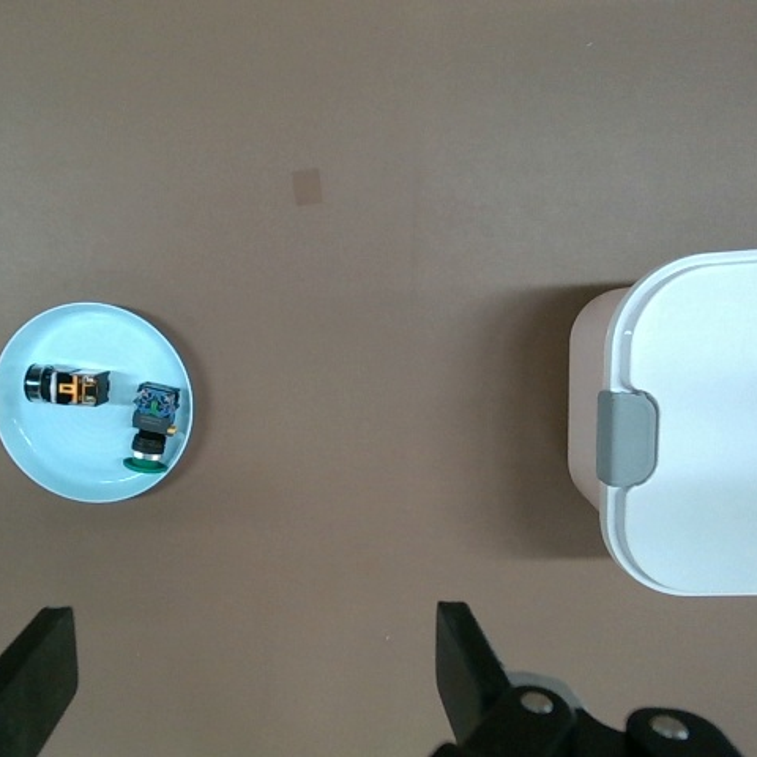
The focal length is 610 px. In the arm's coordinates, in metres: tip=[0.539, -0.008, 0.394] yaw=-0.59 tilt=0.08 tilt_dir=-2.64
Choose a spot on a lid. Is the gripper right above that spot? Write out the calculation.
Lid: pixel (701, 358)
Going straight down, the gripper lands at: (304, 381)
Gap right in the image ≈ 0.263 m
Gap up in the image ≈ 0.035 m
Image right, in the arm's axes = (cos(yaw), sin(yaw)) = (cos(-0.59), sin(-0.59)) = (0.831, -0.556)
Image up, in the arm's axes = (-sin(yaw), cos(yaw)) = (0.556, 0.831)
Move = gap right × image right + gap up × image up = 0.263 × (0.831, -0.556) + 0.035 × (0.556, 0.831) = (0.238, -0.117) m
Goal = tip + move = (0.539, -0.008) + (0.238, -0.117) = (0.777, -0.125) m
Length of the move = √(0.238² + (-0.117)²) = 0.265 m
Lined up (within 0.02 m)? 0.265 ≥ 0.02, so no
